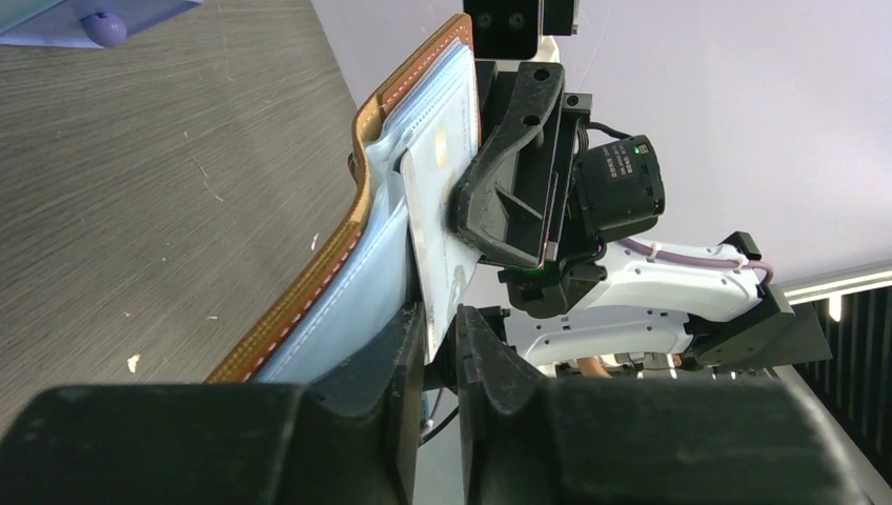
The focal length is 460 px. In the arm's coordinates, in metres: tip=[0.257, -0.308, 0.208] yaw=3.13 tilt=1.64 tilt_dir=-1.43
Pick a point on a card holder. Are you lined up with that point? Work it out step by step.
Card holder: at (255, 347)
Going straight down, the gripper lands at: (30, 428)
Error right in the image ~ -0.052 m, after correcting for the viewing angle (in raw pixels, the point is right of the landing spot)
Error up in the image ~ -0.050 m, after correcting for the viewing angle (in raw pixels, the point is above the landing spot)
Image right, in the arm's axes = (cos(yaw), sin(yaw)) = (cos(3.13), sin(3.13)) = (-1.000, 0.012)
Image up, in the arm's axes = (-sin(yaw), cos(yaw)) = (-0.012, -1.000)
Move = error right * image right + error up * image up = -0.052 * (-1.000, 0.012) + (-0.050) * (-0.012, -1.000) = (0.053, 0.049) m
Goal = tip + move = (0.257, -0.308) + (0.053, 0.049) = (0.310, -0.259) m
Length of the move = sqrt(0.053**2 + 0.049**2) = 0.072 m
Lined up (within 0.02 m)? 0.072 >= 0.02, so no
